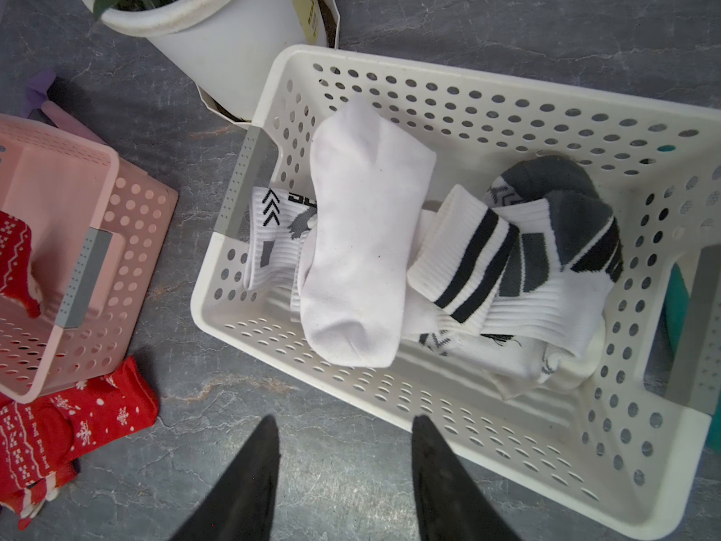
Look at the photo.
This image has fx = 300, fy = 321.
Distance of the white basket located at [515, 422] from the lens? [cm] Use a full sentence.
The white basket located at [515, 422] is at a depth of 23.7 centimetres.

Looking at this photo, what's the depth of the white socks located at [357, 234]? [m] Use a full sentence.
The camera sees the white socks located at [357, 234] at a depth of 0.209 metres.

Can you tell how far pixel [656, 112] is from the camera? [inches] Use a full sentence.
In camera coordinates, pixel [656, 112] has a depth of 6.9 inches.

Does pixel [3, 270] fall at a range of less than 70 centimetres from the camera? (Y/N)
Y

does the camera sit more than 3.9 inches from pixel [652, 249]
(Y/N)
Y

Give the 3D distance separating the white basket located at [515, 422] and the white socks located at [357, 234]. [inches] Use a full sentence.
In the real scene, the white basket located at [515, 422] and the white socks located at [357, 234] are separated by 7.0 inches, point to point.

